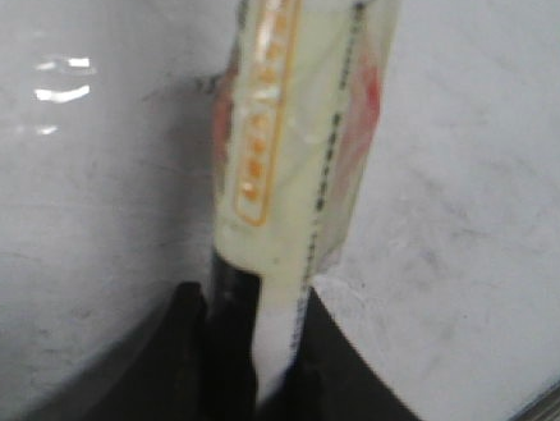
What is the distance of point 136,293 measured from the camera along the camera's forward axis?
0.122 meters

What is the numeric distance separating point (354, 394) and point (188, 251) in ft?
0.177

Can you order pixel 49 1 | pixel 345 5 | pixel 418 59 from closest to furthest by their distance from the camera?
pixel 345 5
pixel 49 1
pixel 418 59

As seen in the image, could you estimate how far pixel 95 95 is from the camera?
10.8 cm

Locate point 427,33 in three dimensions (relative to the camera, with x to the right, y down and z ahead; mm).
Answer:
(33, -40, 142)

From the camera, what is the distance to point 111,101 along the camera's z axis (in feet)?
0.359

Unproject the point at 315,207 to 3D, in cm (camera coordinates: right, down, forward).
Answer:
(0.5, 0.0, 8.3)

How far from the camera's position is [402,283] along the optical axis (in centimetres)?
15.7

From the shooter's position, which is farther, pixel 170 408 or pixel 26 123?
pixel 26 123

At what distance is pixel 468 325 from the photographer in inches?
6.82

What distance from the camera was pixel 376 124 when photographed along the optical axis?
0.459ft

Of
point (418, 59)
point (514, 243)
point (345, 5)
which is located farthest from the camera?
point (514, 243)

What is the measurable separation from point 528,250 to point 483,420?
1.93 inches

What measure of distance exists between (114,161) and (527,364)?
0.136m

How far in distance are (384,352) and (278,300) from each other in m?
0.080

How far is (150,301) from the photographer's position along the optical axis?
4.89 inches

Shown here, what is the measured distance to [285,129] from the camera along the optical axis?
3.01 inches

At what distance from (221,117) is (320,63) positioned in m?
0.019

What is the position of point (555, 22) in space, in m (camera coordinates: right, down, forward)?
(0.070, -0.048, 0.161)

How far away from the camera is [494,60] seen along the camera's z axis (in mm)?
154

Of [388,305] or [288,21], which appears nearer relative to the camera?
[288,21]

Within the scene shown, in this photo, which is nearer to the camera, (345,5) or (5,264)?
(345,5)

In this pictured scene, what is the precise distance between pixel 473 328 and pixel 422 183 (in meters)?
0.046
